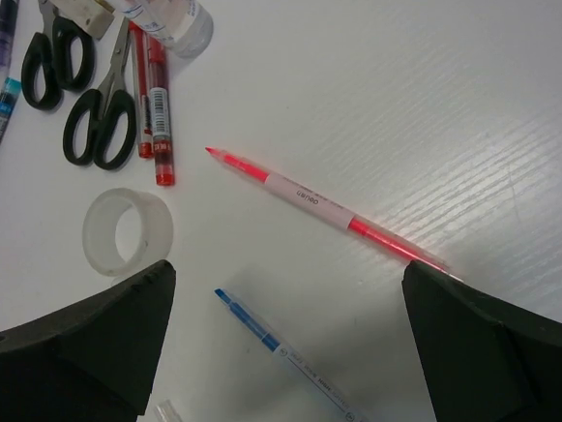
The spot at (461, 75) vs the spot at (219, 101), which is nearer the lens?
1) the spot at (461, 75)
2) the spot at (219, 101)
1
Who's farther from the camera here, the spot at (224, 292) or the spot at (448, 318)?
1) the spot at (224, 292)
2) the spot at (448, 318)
1
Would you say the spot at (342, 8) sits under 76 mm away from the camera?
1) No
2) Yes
1
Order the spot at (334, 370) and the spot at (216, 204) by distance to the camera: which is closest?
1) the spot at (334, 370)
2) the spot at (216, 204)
1
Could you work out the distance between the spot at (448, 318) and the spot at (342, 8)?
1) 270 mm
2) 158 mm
2
